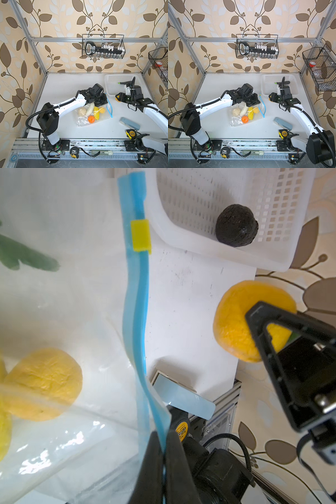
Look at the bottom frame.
Compute the depth of the spot at pixel (x=83, y=222) in camera coordinates. In millimeters, please. No need to be exact. Use a full sentence.
The depth at the spot at pixel (x=83, y=222) is 188 mm.

Compute the depth of the spot at pixel (x=260, y=340) in camera coordinates. In millimeters, please. No need to be exact. Use a full sentence.
The depth at the spot at pixel (x=260, y=340) is 130 mm.

Compute the depth of the spot at pixel (x=330, y=433) in camera coordinates. In millimeters, please. No need to be exact. Use a full sentence.
The depth at the spot at pixel (x=330, y=433) is 121 mm.

Compute the depth of the spot at pixel (x=48, y=355) in camera coordinates. In millimeters, please. No need to be exact. Use a full sentence.
The depth at the spot at pixel (x=48, y=355) is 158 mm.

Compute the depth of the spot at pixel (x=252, y=191) in camera coordinates. In millimeters, please. No need to be exact. Use a full sentence.
The depth at the spot at pixel (x=252, y=191) is 361 mm.

Compute the depth of the spot at pixel (x=179, y=252) in camera coordinates. In millimeters, please. No need to be exact. Use a full sentence.
The depth at the spot at pixel (x=179, y=252) is 291 mm.

How far are the spot at pixel (x=260, y=340) and the spot at pixel (x=205, y=458) from each other? In millimeters, please. No need to be exact. Reply in plain English.
Straight-line distance, the spot at pixel (x=260, y=340) to the spot at pixel (x=205, y=458): 304 mm.

Compute the norm of the vector from the spot at pixel (x=252, y=191) to the spot at pixel (x=330, y=433). In millimeters, please. No need to be exact. Use a full sentence.
The real-world distance between the spot at pixel (x=252, y=191) and the spot at pixel (x=330, y=433) is approximately 403 mm.

